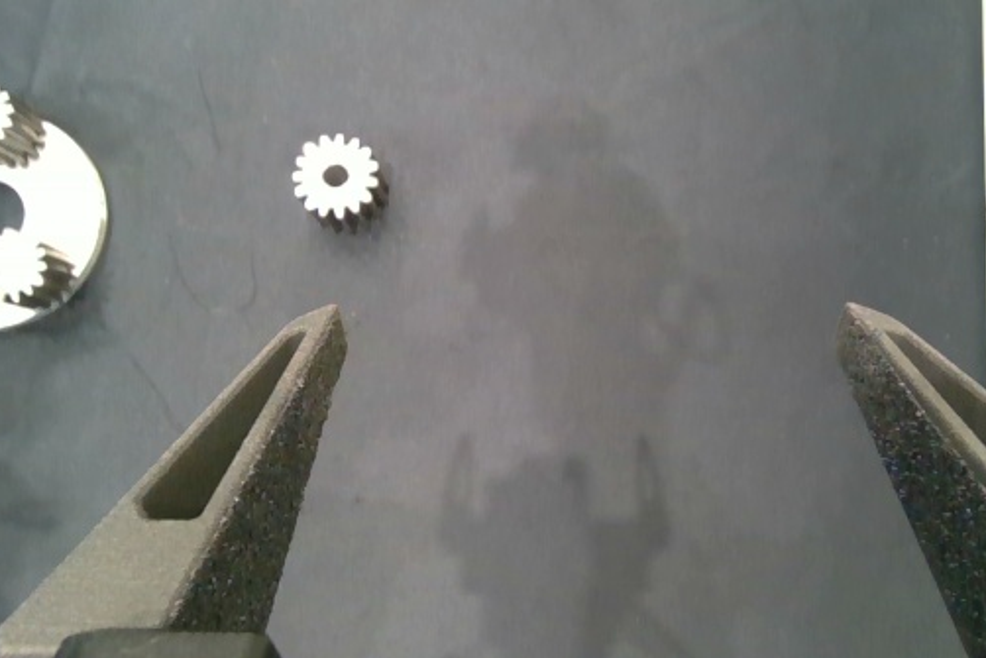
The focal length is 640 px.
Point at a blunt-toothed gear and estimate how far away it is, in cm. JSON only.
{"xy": [26, 268], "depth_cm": 35.2}
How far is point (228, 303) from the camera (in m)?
0.39
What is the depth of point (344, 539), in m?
0.37
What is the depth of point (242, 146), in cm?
40.1
